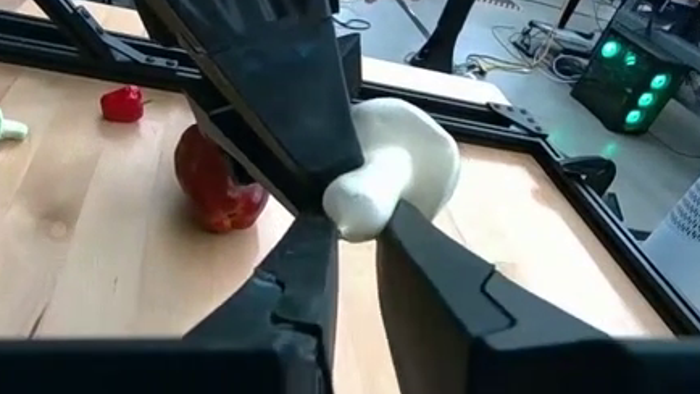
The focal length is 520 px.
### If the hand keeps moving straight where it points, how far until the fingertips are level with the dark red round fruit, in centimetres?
23.3

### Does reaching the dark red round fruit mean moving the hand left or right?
left

